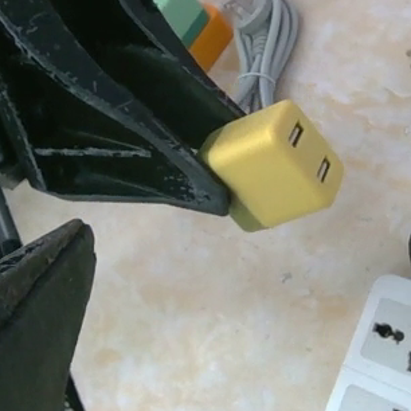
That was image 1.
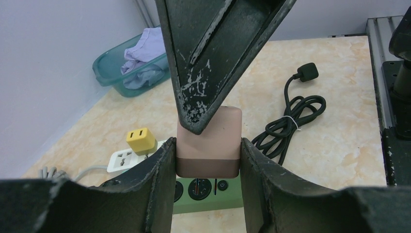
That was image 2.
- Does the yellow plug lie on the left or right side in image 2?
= left
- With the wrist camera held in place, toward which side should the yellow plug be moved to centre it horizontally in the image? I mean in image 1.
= left
